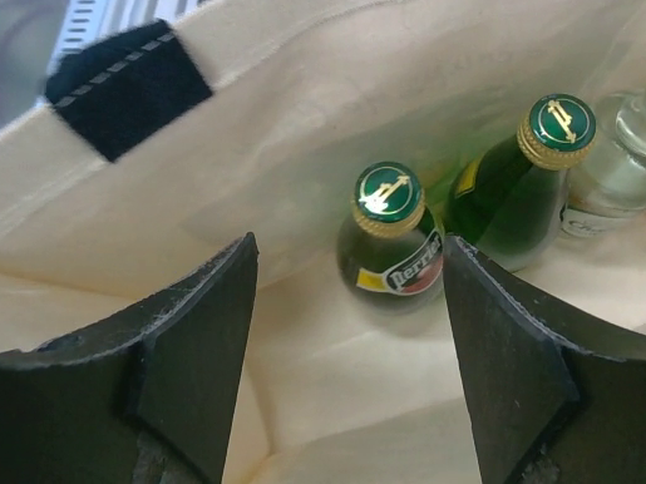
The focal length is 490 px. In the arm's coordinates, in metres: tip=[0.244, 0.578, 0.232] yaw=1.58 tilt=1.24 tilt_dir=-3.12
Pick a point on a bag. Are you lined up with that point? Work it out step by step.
Bag: at (403, 42)
Where the gripper would land if lowered straight down: (366, 324)
Gap right in the image ≈ 0.020 m
Gap up in the image ≈ 0.075 m
Image right, in the arm's axes = (cos(yaw), sin(yaw)) = (cos(1.58), sin(1.58)) = (-0.009, 1.000)
Image up, in the arm's axes = (-sin(yaw), cos(yaw)) = (-1.000, -0.009)
Move = gap right × image right + gap up × image up = 0.020 × (-0.009, 1.000) + 0.075 × (-1.000, -0.009) = (-0.075, 0.019) m
Goal = tip + move = (0.244, 0.578) + (-0.075, 0.019) = (0.169, 0.597) m
Length of the move = √((-0.075)² + 0.019²) = 0.077 m
Lined up (within 0.02 m)? 0.077 ≥ 0.02, so no
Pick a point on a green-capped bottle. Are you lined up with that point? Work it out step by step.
Green-capped bottle: at (506, 201)
Where the gripper would land if lowered straight down: (366, 324)
Gap right in the image ≈ 0.071 m
Gap up in the image ≈ 0.043 m
Image right, in the arm's axes = (cos(yaw), sin(yaw)) = (cos(1.58), sin(1.58)) = (-0.009, 1.000)
Image up, in the arm's axes = (-sin(yaw), cos(yaw)) = (-1.000, -0.009)
Move = gap right × image right + gap up × image up = 0.071 × (-0.009, 1.000) + 0.043 × (-1.000, -0.009) = (-0.044, 0.071) m
Goal = tip + move = (0.244, 0.578) + (-0.044, 0.071) = (0.200, 0.649) m
Length of the move = √((-0.044)² + 0.071²) = 0.084 m
Lined up (within 0.02 m)? 0.084 ≥ 0.02, so no
